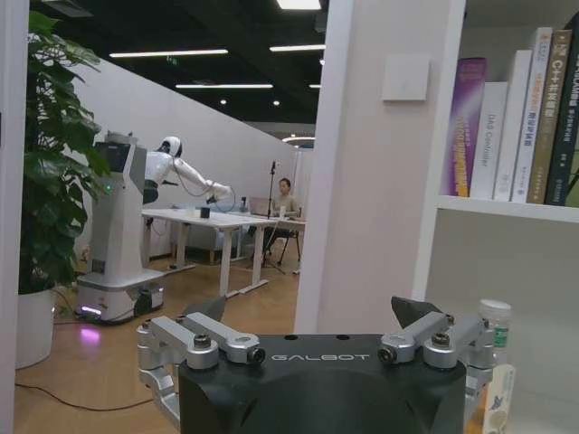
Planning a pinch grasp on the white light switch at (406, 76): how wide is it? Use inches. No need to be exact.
3 inches
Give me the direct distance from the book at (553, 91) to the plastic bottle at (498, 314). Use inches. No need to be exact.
12 inches
